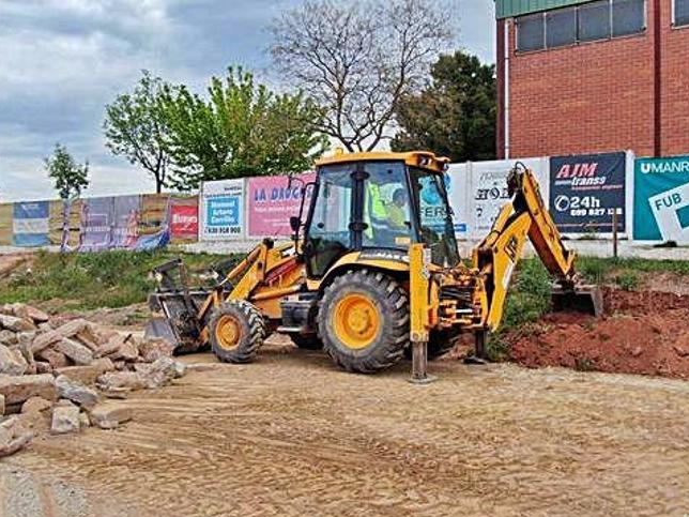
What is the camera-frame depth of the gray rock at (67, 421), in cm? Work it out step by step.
Opposite edges: (51, 419), (81, 420)
Physical size parallel to the image plane ~ 27.8 cm
Size in the image = sqrt((81 - 51)**2 + (420 - 419)**2) = 30 px
Focal length ~ 850 px
Distance = focal length * physical size / size in the image = 850 * 27.8 / 30 = 787.7 cm
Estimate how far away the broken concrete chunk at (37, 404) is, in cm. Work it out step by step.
Opposite edges: (21, 406), (51, 403)
Physical size parallel to the image plane ~ 28.8 cm
Size in the image = sqrt((51 - 21)**2 + (406 - 403)**2) = 30 px
Distance = focal length * physical size / size in the image = 850 * 28.8 / 30 = 816.0 cm
